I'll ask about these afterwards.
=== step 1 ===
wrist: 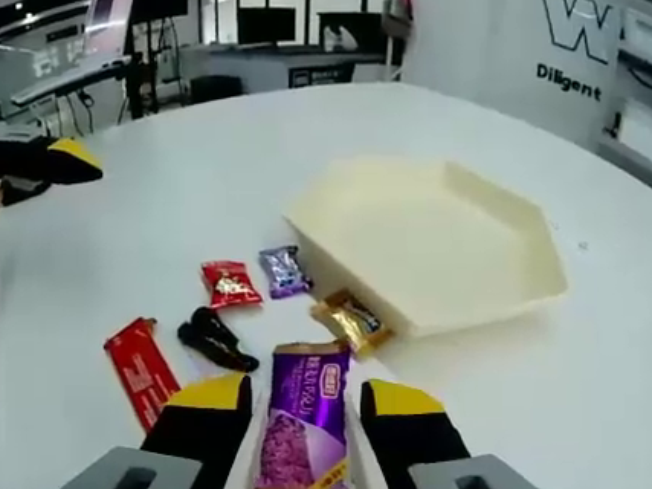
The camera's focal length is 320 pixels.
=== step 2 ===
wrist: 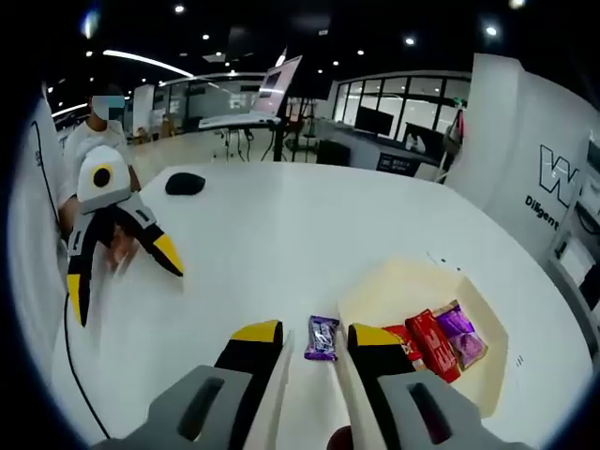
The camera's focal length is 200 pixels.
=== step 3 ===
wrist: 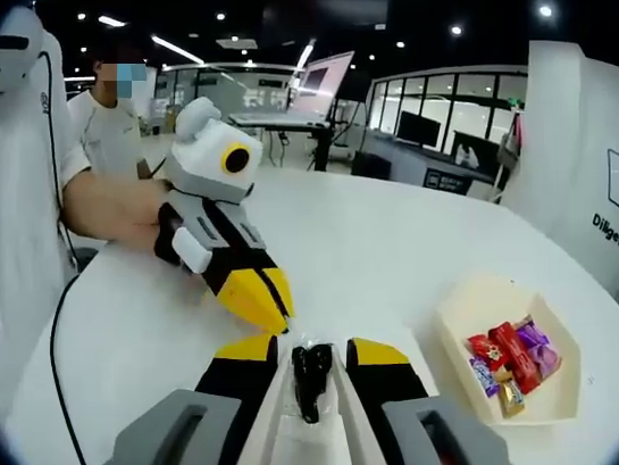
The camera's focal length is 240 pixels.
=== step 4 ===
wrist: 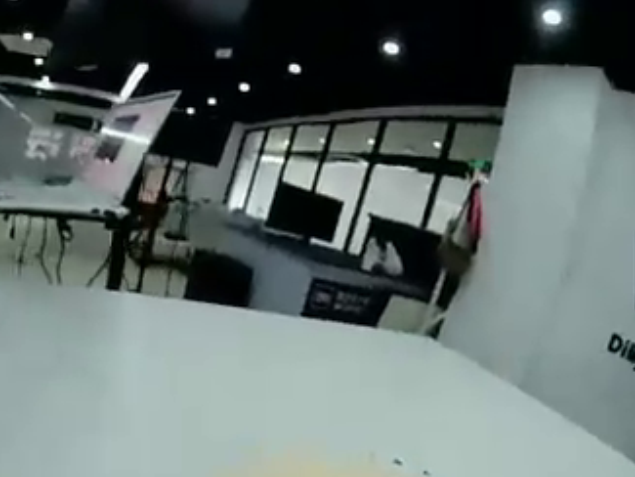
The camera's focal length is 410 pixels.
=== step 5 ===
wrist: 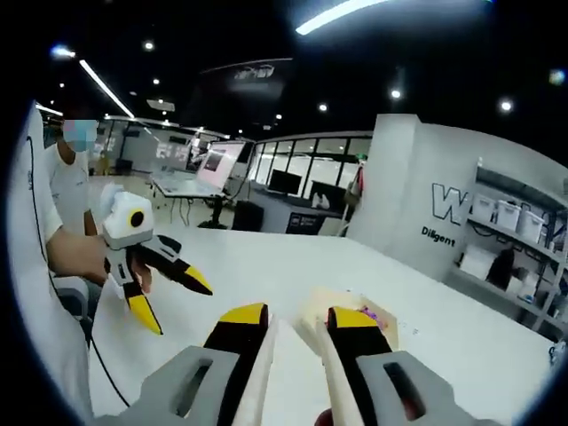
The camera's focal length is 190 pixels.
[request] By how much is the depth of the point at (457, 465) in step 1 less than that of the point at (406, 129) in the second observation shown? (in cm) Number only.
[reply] 302.5
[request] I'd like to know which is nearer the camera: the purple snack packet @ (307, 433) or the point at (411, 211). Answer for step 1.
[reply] purple snack packet @ (307, 433)
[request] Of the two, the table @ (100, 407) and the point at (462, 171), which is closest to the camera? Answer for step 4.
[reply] table @ (100, 407)
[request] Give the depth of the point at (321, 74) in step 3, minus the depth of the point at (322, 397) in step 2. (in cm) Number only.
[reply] 58.4
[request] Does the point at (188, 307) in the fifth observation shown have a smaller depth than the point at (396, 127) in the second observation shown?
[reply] Yes.
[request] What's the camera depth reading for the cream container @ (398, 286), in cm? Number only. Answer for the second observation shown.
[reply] 21.7
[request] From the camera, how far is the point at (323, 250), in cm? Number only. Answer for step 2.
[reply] 26.5
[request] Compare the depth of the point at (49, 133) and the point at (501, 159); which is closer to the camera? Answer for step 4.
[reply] point at (501, 159)
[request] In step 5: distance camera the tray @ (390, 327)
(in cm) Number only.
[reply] 31.2
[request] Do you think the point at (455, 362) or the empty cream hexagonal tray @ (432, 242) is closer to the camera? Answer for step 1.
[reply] point at (455, 362)
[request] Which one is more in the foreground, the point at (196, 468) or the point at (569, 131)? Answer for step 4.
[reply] point at (196, 468)
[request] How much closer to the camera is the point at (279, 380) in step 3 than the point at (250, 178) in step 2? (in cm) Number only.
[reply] 37.3
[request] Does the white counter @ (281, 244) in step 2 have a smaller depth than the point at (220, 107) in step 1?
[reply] Yes.
